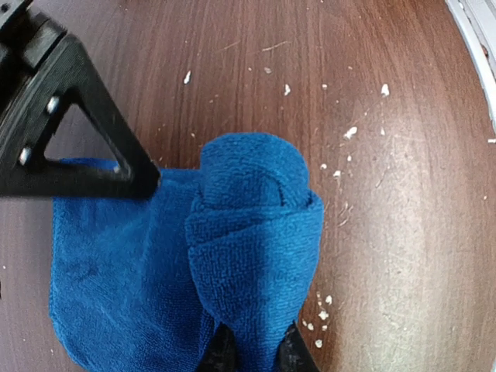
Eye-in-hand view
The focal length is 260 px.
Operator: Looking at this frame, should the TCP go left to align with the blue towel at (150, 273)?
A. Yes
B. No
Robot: A
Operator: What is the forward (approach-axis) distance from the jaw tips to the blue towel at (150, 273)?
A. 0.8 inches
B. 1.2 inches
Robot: B
